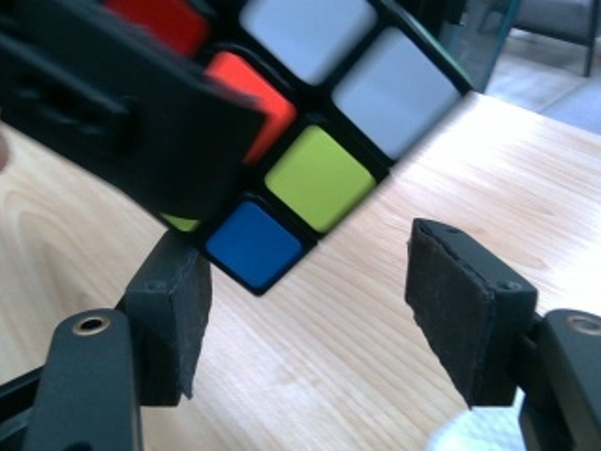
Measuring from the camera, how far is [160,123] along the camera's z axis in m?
0.050

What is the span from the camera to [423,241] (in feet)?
0.352

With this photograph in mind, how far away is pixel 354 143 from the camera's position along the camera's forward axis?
0.064m

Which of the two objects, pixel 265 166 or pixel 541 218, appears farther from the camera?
pixel 541 218

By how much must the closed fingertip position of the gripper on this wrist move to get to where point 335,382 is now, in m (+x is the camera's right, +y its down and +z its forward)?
(0.013, 0.065, 0.073)

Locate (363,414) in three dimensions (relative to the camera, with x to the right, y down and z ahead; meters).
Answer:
(0.027, 0.081, 0.176)

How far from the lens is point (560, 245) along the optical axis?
280 mm

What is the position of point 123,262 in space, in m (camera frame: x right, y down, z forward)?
(-0.102, 0.021, 0.229)

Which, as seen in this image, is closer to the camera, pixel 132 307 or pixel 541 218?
pixel 132 307

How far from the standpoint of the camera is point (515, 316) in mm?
83

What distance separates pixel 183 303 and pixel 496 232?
255 mm

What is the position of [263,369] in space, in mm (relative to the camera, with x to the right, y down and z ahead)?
(-17, 66, 187)

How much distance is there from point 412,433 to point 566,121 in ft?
7.935

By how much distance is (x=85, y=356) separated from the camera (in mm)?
68

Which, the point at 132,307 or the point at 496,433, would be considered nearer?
the point at 132,307

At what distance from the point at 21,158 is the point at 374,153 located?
1.070 feet

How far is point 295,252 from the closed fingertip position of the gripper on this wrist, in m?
0.040

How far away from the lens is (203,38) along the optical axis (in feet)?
0.196

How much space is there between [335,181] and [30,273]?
8.48 inches

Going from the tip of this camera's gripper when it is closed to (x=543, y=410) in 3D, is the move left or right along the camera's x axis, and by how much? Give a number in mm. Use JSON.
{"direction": "right", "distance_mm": 43}

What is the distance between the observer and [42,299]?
20.2 cm

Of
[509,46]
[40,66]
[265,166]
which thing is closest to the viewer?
[40,66]

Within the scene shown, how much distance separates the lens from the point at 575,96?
7.905 ft

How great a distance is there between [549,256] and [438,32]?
126.1 cm

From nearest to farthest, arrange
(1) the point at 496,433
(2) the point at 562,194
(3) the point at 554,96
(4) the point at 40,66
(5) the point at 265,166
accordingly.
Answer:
(4) the point at 40,66 → (5) the point at 265,166 → (1) the point at 496,433 → (2) the point at 562,194 → (3) the point at 554,96

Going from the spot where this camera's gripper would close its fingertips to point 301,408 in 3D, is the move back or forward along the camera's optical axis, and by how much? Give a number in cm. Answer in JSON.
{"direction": "forward", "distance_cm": 6.2}

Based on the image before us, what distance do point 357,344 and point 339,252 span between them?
0.065 metres
